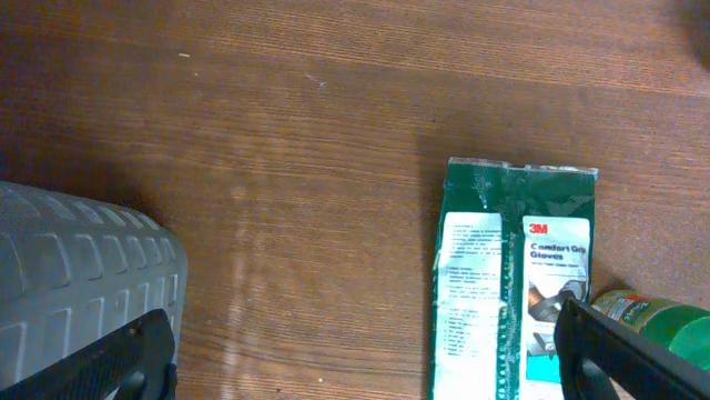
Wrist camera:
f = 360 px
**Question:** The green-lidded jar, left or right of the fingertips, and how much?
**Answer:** 21 centimeters to the right

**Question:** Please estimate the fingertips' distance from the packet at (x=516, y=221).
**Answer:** 25 centimeters

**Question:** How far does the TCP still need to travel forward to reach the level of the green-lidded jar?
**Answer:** 10 centimeters

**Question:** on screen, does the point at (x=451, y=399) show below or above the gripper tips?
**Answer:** below

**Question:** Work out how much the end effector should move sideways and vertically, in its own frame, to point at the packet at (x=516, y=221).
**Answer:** 14 centimeters to the right, 8 centimeters down

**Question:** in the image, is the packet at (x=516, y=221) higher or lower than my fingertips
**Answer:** higher

